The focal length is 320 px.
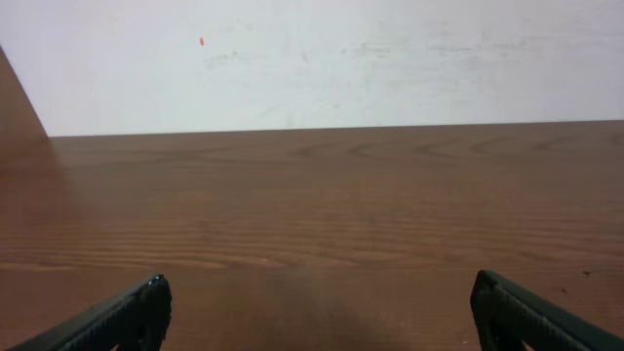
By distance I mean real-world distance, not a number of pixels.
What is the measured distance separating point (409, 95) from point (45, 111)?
69.7cm

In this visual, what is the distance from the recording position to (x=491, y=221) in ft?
1.201

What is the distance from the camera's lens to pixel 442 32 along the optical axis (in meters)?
0.523

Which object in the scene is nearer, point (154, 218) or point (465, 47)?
point (154, 218)

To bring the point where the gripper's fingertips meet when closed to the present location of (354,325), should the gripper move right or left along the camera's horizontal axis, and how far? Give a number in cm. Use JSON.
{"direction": "right", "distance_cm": 3.4}

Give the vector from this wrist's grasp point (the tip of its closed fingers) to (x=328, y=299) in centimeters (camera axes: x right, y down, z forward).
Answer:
(1.3, 7.8, 19.1)

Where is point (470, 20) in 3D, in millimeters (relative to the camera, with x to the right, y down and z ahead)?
(255, -254, 514)

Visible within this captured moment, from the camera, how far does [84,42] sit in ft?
1.775

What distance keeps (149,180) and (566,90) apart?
730 millimetres

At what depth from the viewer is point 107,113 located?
23.89 inches

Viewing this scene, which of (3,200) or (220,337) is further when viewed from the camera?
(3,200)

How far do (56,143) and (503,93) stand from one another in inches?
33.49

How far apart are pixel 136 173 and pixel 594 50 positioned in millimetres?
787

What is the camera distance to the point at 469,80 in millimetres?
561

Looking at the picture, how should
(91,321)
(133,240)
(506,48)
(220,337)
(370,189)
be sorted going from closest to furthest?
(91,321) < (220,337) < (133,240) < (370,189) < (506,48)

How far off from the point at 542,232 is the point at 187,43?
58.4 centimetres

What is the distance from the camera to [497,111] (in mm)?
588

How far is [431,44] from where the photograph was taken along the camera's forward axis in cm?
53.2

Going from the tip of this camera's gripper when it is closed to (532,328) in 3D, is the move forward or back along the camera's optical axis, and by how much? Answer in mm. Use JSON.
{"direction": "back", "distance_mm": 26}

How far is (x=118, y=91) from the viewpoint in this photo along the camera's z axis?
58.4 cm

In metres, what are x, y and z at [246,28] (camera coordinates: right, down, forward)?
(-0.114, -0.246, 0.526)

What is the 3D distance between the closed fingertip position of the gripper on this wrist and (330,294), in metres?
0.210

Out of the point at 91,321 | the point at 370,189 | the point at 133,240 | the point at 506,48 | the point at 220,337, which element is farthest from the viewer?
the point at 506,48

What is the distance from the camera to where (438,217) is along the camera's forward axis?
37.5 cm

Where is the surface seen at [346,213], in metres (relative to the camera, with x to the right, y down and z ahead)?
(0.039, 0.046, 0.392)

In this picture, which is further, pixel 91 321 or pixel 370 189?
pixel 370 189
